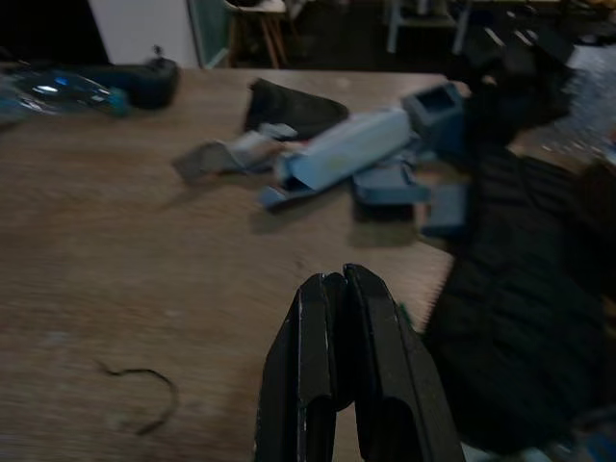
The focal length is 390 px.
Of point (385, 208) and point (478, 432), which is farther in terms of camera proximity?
point (385, 208)

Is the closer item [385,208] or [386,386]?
[386,386]

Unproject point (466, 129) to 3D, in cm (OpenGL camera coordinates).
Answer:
(12.8, 7.7, -31.9)

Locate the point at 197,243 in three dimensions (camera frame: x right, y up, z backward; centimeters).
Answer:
(-7.4, -1.3, -26.7)

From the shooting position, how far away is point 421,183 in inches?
12.17

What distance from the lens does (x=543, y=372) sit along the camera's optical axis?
0.506ft

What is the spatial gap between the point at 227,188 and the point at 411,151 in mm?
155

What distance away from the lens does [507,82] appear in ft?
0.910

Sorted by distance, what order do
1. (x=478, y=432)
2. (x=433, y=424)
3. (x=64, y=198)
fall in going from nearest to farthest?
(x=433, y=424) → (x=478, y=432) → (x=64, y=198)

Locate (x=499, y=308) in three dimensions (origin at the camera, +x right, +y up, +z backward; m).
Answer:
(0.086, -0.037, -0.176)

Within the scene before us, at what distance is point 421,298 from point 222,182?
182 millimetres

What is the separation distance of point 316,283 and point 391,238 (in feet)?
0.592

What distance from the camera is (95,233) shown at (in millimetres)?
279

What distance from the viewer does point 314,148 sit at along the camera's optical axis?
0.290 m

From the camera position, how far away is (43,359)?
0.664 feet

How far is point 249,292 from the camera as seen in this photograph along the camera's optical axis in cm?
23.3

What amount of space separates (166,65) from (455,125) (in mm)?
339

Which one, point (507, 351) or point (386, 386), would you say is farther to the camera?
point (507, 351)

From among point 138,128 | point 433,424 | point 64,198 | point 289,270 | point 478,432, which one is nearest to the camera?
point 433,424

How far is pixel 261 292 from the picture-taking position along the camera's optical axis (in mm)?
232

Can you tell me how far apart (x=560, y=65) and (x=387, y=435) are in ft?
1.013

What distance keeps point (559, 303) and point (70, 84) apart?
1.577ft

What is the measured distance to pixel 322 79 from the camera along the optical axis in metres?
0.500
